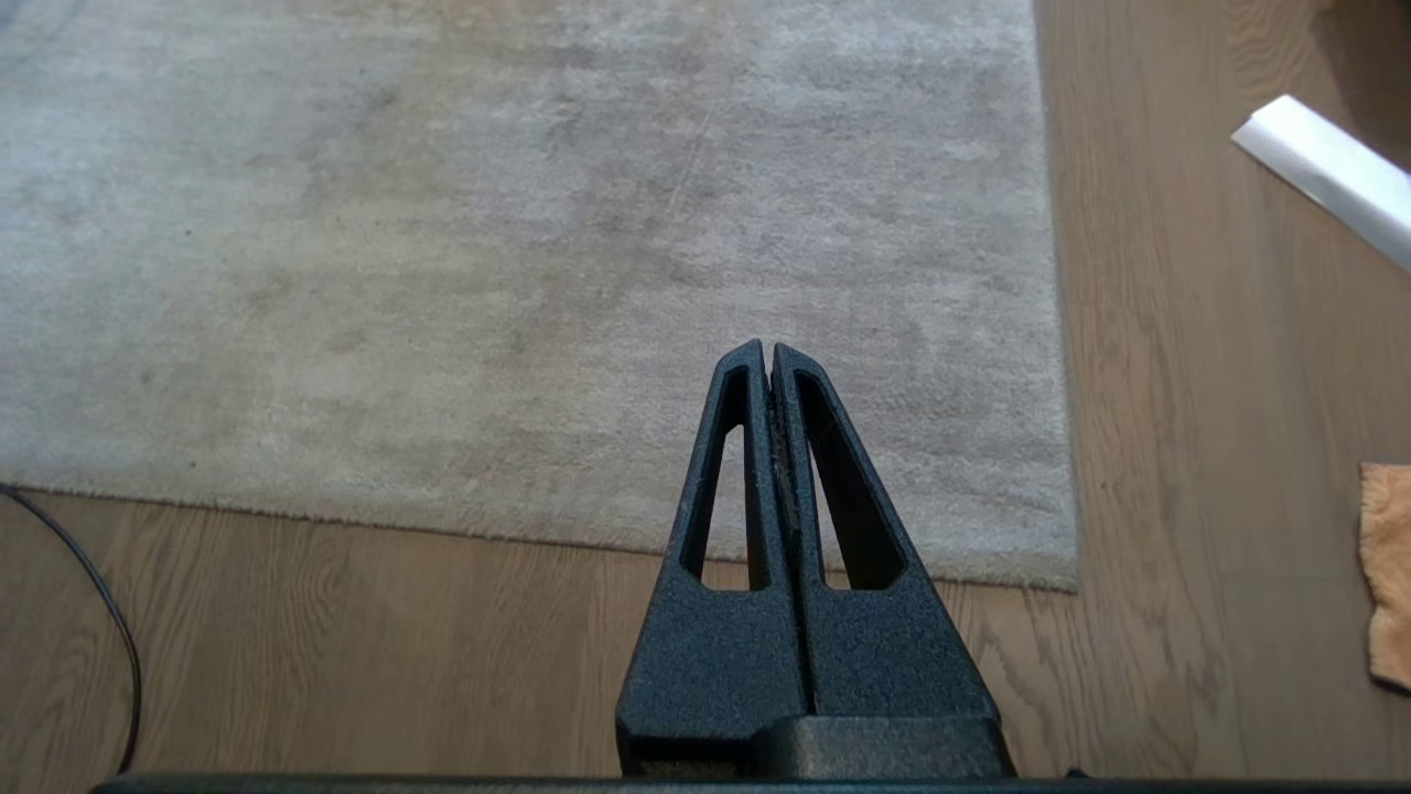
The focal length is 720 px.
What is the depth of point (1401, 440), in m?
0.76
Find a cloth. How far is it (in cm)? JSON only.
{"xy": [1388, 572], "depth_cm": 70.4}
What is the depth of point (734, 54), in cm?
96.0
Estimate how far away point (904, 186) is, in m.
0.88
